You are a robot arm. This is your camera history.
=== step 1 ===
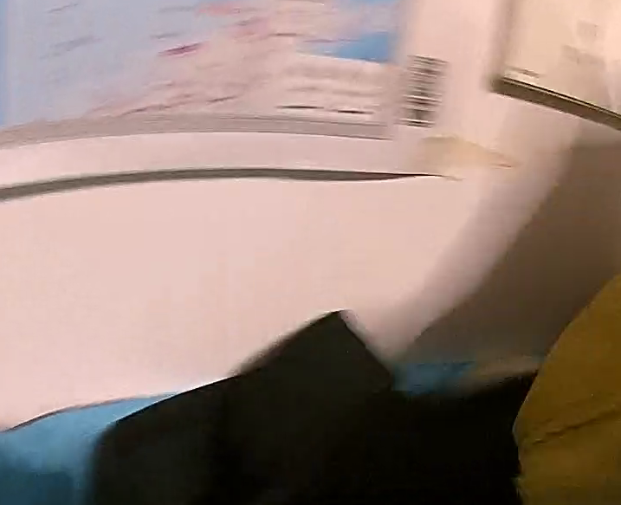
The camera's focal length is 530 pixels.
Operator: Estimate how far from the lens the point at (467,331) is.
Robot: approx. 250mm
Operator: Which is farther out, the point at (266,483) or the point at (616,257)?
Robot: the point at (616,257)
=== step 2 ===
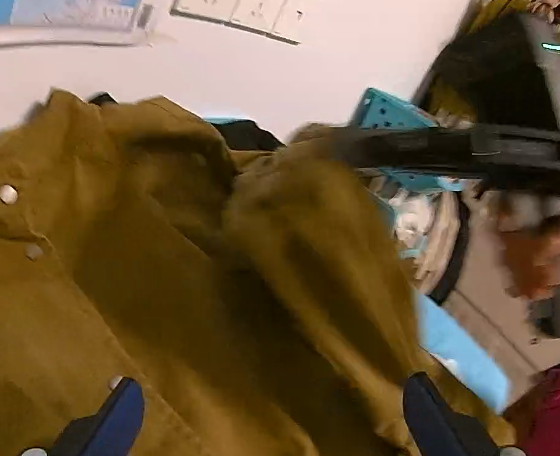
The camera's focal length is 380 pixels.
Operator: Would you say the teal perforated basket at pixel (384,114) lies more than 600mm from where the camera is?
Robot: yes
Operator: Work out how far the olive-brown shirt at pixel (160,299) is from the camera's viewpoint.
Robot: approx. 224mm
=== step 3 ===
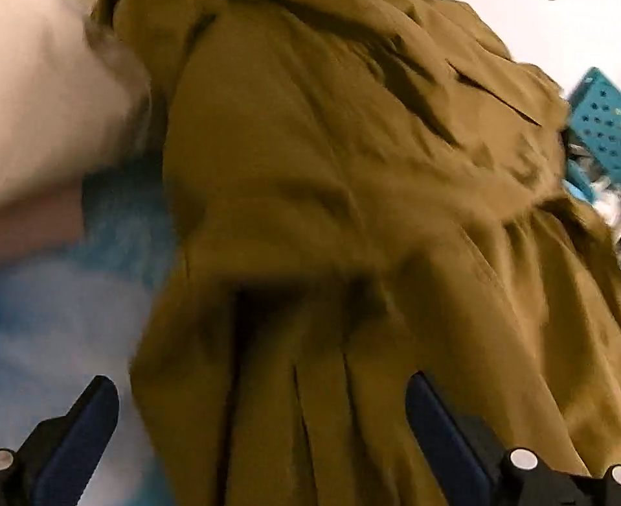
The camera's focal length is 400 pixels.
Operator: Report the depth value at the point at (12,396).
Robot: approx. 110mm
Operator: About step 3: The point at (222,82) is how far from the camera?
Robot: approx. 146mm
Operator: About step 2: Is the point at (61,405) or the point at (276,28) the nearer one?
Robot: the point at (61,405)
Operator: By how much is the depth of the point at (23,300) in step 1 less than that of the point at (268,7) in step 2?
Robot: 251mm
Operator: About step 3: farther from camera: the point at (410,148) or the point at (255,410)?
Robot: the point at (410,148)
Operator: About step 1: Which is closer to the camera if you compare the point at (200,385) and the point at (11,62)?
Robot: the point at (11,62)
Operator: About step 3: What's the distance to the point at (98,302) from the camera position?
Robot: approx. 145mm
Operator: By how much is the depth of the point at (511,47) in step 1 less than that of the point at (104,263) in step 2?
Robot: 35mm
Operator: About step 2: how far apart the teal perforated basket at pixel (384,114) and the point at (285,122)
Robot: approx. 279mm
